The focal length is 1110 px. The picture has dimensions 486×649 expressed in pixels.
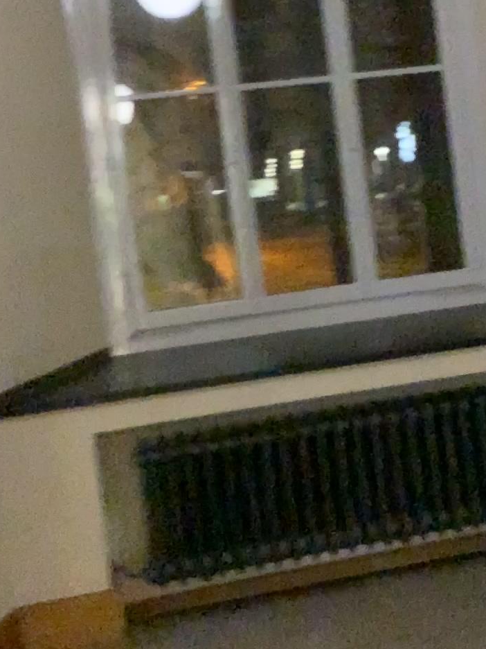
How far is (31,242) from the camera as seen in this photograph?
4310mm

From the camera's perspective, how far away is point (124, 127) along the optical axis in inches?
194

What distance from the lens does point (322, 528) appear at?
4.21 m

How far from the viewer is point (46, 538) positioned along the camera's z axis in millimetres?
3936

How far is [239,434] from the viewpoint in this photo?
4.08 metres

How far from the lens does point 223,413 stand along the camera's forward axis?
13.0ft

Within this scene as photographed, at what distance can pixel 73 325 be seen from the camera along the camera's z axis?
4663mm

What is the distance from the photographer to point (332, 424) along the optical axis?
413 cm

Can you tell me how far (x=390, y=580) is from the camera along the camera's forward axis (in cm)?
430
